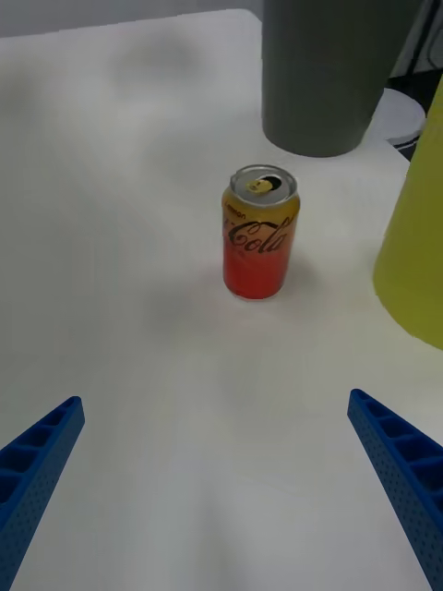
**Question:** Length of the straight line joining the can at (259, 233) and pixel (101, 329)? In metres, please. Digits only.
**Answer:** 0.178

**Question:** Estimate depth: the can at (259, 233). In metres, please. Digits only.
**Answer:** 0.292

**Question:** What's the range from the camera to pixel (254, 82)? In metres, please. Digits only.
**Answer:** 0.684

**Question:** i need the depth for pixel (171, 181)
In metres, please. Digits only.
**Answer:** 0.498

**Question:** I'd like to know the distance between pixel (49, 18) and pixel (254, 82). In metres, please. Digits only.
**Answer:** 0.650

